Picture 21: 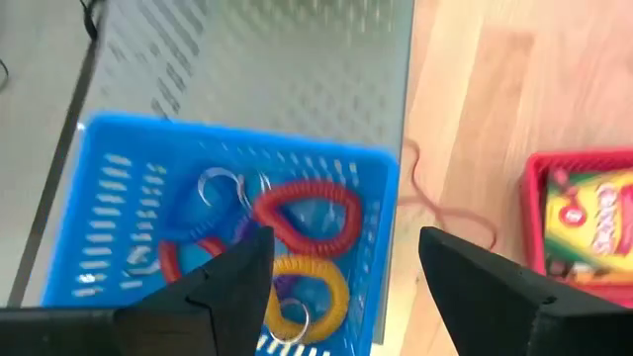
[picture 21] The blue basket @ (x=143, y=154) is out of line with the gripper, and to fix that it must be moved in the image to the right.
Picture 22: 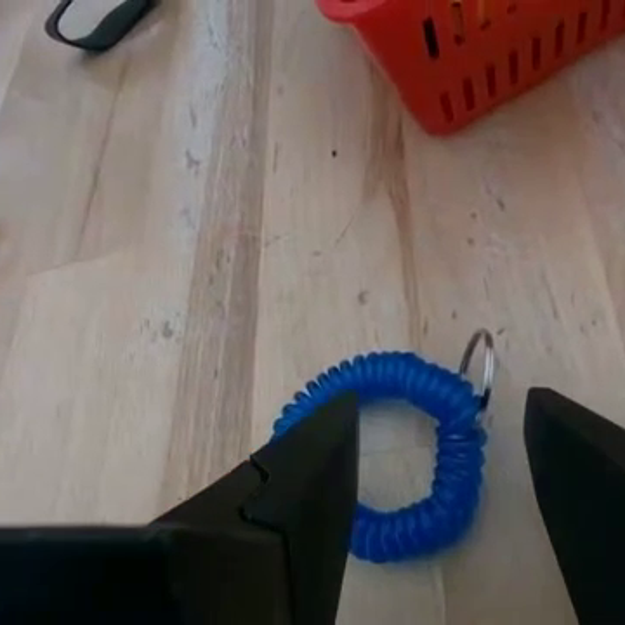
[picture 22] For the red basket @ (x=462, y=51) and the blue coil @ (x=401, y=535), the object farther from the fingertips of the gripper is the red basket.
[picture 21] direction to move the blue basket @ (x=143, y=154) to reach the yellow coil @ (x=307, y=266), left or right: right
